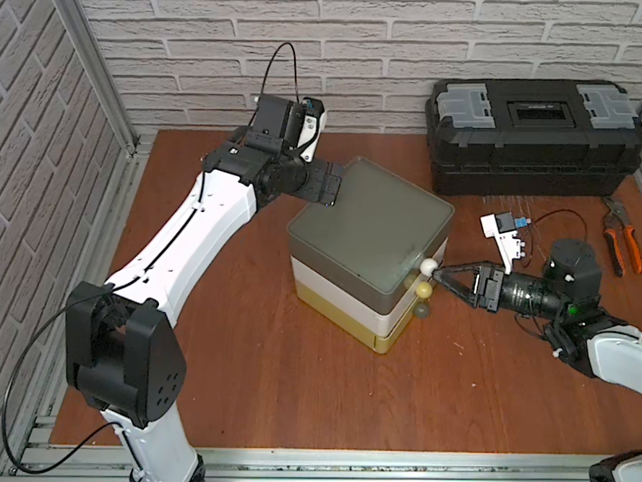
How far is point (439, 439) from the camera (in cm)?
82.4
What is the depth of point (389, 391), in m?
0.870
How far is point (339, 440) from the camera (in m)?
0.824
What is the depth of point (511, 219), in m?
0.768
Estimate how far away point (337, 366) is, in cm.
89.8
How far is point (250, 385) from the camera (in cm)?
87.9
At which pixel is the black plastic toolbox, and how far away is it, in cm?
(571, 112), 104.3 cm
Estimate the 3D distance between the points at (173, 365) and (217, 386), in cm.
41.7
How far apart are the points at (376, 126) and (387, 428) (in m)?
0.668
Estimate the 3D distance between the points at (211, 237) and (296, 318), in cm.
45.6
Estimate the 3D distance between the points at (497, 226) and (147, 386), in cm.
51.7
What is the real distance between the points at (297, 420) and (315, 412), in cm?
3.1
